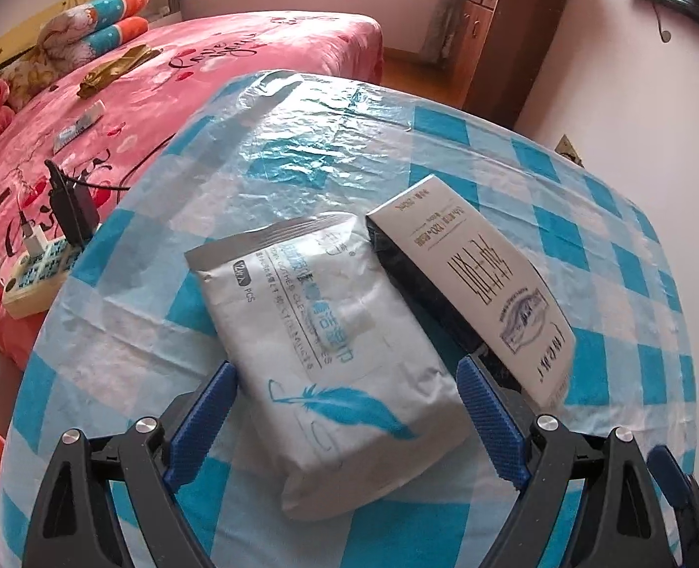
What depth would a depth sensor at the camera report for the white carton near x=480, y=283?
13.6 centimeters.

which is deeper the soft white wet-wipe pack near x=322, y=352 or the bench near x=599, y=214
The bench.

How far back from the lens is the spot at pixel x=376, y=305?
13.3 centimeters.

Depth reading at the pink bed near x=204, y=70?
51.8 centimeters.

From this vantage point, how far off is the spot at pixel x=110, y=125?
42.0 centimeters.

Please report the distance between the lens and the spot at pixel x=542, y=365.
12.5 centimeters.

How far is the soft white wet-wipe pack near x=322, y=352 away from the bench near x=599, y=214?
33.0 centimeters.

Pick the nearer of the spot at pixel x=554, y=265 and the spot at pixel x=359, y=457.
The spot at pixel x=359, y=457.

